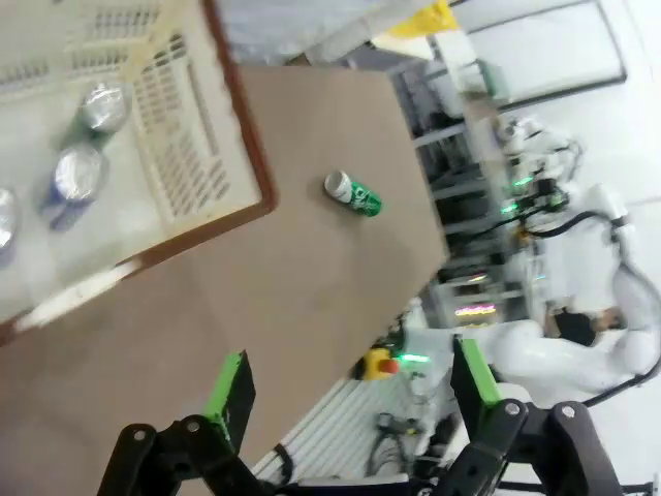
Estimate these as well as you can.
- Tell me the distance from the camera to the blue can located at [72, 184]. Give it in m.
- I'd say 0.254 metres.
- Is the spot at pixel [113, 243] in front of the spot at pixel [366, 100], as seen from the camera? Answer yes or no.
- Yes
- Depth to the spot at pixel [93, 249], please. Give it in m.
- About 0.376 metres from the camera.
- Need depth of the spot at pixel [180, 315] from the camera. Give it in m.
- Looks like 0.458 metres.
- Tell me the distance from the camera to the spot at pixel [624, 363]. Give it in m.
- The spot at pixel [624, 363] sits about 0.659 metres away.
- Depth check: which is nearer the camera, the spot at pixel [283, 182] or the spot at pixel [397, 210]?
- It looks like the spot at pixel [283, 182] is nearer.
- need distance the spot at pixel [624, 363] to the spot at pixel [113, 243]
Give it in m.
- Roughly 1.018 metres in a straight line.
